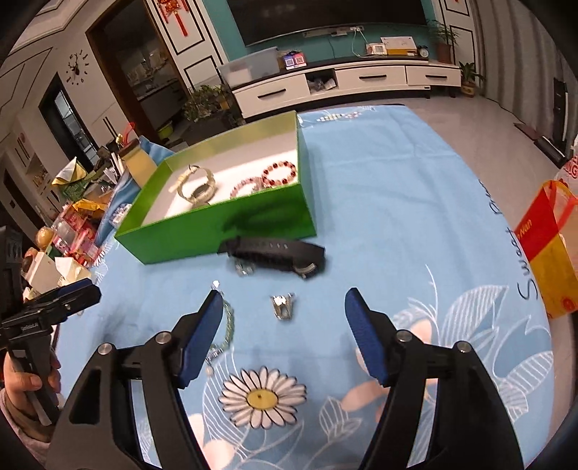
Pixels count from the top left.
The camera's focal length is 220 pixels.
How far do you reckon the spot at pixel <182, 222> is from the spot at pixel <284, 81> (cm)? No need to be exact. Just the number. 169
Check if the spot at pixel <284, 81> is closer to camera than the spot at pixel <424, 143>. no
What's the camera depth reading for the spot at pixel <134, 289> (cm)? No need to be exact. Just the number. 27
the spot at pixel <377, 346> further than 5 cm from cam yes
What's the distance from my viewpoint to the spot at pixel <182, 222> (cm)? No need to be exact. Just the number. 22
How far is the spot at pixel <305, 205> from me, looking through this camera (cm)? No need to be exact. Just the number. 20
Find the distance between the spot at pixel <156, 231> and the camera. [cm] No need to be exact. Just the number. 24
